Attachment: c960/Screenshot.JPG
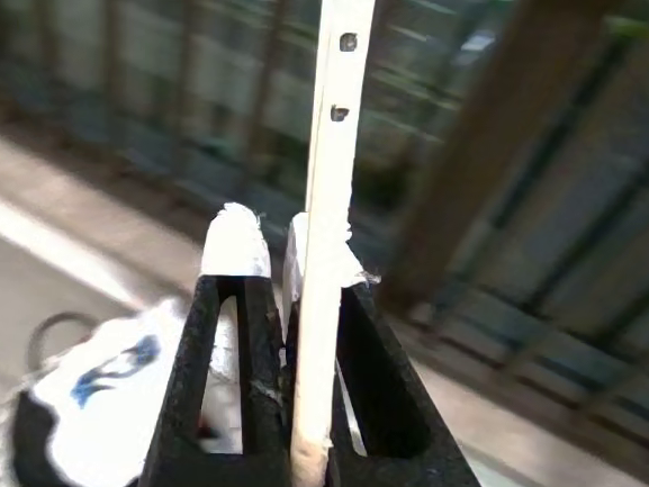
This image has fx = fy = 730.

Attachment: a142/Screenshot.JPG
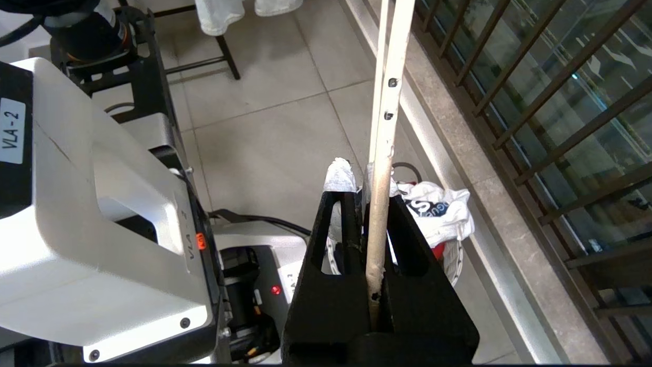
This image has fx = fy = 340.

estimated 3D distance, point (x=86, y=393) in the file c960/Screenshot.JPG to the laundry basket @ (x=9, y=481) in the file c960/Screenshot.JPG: 186 mm
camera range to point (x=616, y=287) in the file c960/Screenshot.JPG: 1023 mm
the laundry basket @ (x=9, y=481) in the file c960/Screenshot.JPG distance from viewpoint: 1016 mm
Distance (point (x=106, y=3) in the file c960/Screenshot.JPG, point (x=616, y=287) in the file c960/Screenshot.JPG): 802 mm
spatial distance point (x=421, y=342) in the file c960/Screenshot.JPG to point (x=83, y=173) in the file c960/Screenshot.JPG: 685 mm
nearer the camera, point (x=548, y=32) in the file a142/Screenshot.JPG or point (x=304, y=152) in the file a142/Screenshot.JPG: Point (x=548, y=32) in the file a142/Screenshot.JPG
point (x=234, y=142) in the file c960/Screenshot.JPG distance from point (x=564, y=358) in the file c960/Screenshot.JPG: 618 mm
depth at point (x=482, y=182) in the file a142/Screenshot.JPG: 1053 mm
